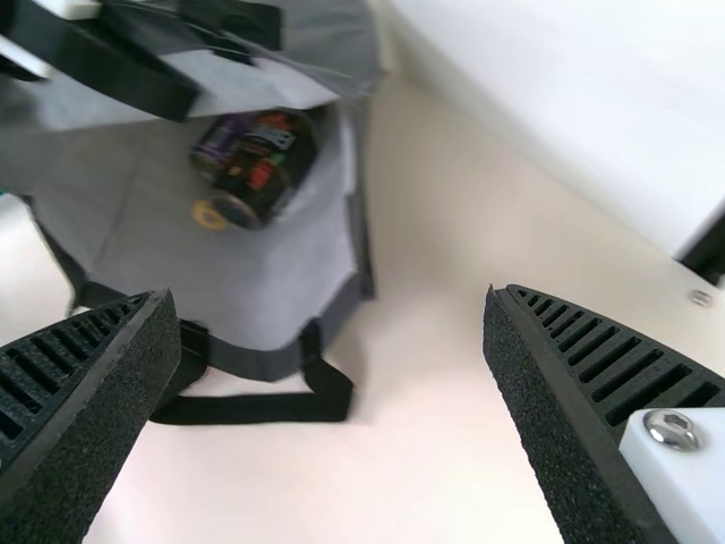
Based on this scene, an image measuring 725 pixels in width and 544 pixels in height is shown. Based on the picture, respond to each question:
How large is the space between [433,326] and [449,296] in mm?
34

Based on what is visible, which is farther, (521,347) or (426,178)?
(426,178)

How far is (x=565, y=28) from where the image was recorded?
35.2cm

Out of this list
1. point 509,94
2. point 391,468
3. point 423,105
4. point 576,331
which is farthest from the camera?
point 423,105

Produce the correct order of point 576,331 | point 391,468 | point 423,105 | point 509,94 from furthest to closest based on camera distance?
point 423,105, point 509,94, point 391,468, point 576,331

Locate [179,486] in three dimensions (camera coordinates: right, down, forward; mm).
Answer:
(-147, 172, 352)

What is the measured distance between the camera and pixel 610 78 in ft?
1.138

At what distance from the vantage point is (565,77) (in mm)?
380

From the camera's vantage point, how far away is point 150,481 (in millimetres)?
357

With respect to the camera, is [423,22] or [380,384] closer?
[380,384]

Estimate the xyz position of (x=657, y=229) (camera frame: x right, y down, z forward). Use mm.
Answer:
(264, -38, 396)

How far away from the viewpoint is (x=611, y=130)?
375mm

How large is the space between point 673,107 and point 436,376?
0.270 meters

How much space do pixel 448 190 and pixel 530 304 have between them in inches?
14.98

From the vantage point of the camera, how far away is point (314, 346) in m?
0.348

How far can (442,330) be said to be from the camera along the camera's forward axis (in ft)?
1.288

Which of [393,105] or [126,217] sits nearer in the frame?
[126,217]

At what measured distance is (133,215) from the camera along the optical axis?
378 millimetres

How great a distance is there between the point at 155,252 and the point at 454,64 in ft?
1.194

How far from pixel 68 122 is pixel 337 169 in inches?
10.93

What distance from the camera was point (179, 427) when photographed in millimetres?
377

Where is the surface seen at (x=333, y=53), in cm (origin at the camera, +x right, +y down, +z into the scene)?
(-2.0, -14.7, 29.9)

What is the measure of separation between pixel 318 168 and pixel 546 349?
0.442m
